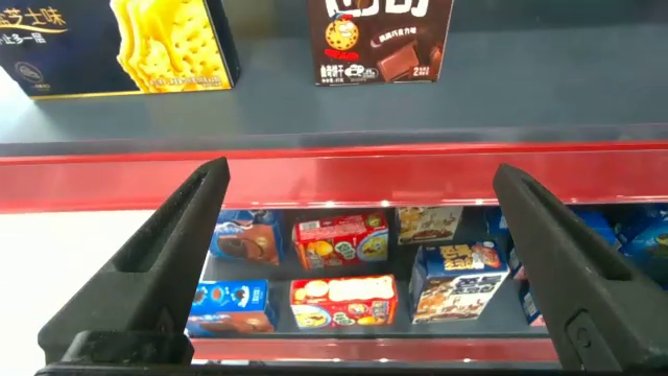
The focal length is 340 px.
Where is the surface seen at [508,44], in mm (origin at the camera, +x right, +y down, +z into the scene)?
(148, -122, 289)

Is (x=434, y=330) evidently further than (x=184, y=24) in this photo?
Yes

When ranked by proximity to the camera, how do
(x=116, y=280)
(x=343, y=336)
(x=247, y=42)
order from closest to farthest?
(x=116, y=280)
(x=247, y=42)
(x=343, y=336)

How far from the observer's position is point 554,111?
230 mm

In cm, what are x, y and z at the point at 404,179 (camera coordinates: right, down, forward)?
(4.6, -0.6, 22.3)

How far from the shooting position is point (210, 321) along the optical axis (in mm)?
507

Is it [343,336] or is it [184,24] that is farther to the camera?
[343,336]

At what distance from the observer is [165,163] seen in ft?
0.736

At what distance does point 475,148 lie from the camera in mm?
212

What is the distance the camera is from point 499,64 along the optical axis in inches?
10.62

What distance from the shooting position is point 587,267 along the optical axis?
0.079 meters

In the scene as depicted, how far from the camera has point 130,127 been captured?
0.786 ft

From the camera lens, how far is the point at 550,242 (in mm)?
90

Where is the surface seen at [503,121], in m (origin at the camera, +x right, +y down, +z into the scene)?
(0.112, -0.044, 0.226)

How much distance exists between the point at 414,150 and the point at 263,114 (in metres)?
0.108

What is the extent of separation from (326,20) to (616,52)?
24.0cm

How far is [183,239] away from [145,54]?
0.207 metres

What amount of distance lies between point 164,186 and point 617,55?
35.9 centimetres

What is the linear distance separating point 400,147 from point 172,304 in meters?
0.163

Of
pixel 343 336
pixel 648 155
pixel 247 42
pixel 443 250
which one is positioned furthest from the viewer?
pixel 343 336

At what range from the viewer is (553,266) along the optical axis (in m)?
0.089

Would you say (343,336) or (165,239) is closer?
(165,239)

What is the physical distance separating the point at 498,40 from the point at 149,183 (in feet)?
0.987
